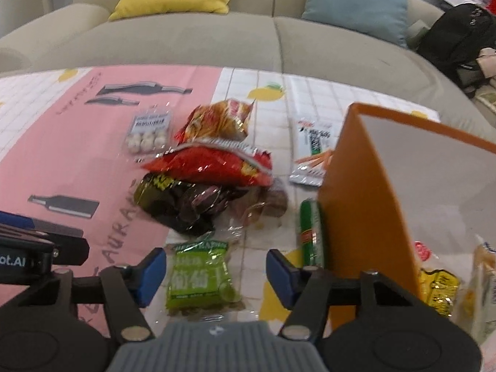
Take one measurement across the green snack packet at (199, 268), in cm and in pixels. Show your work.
Physical span ≈ 4.8 cm
Opposite edges: (197, 242), (203, 309)
Span in the image = √((203 - 197)² + (309 - 242)²) = 67 px
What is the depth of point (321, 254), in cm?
21.1
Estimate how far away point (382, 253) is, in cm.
13.2
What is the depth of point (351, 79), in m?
0.525
